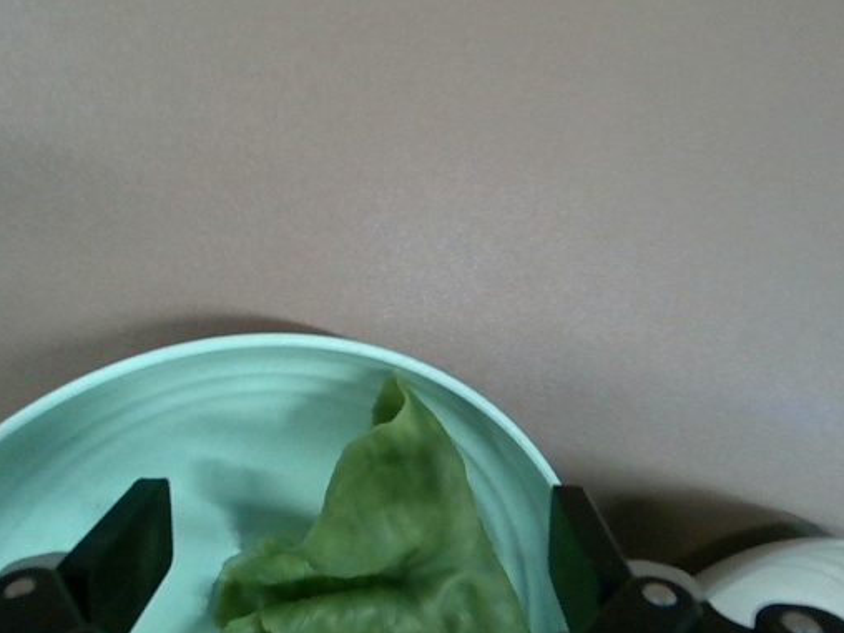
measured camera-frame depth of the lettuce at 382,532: 16.7 cm.
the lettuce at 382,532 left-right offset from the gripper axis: Right: 0.5 cm.
